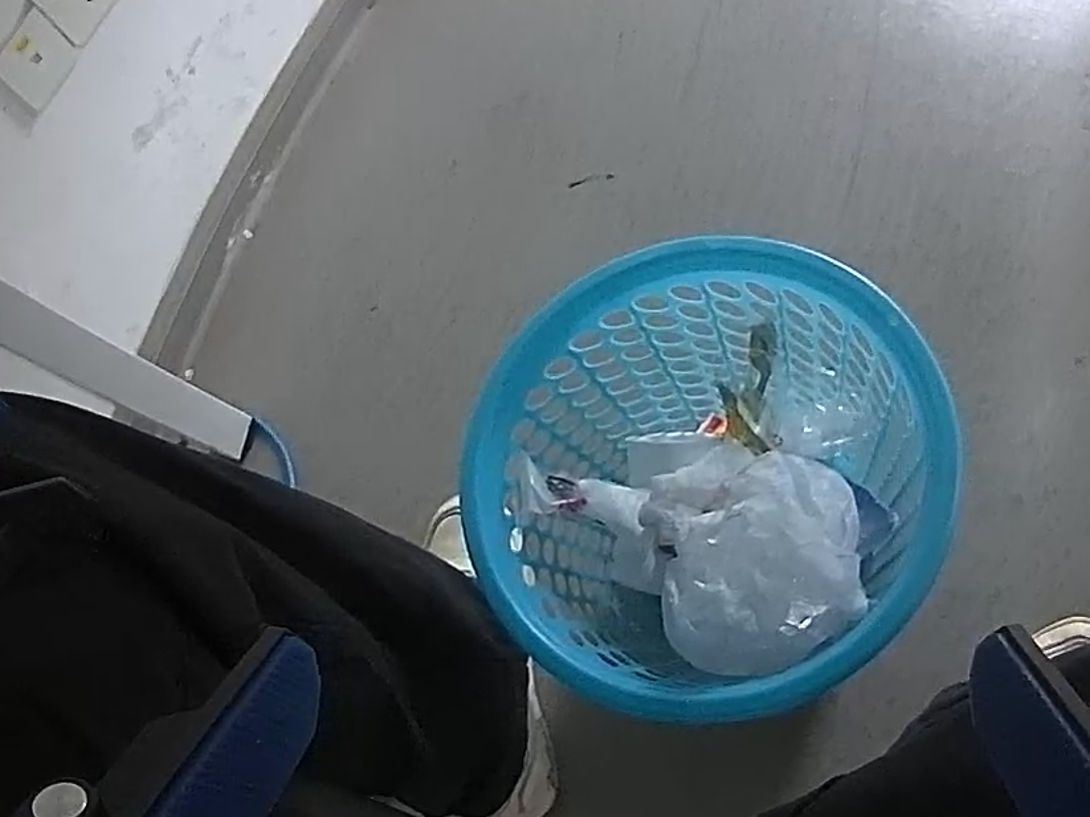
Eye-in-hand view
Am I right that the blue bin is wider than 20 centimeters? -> Yes
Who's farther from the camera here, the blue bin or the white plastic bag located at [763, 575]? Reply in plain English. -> The blue bin, by depth.
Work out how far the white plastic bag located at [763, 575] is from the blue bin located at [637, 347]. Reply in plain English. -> ~18.1 centimeters
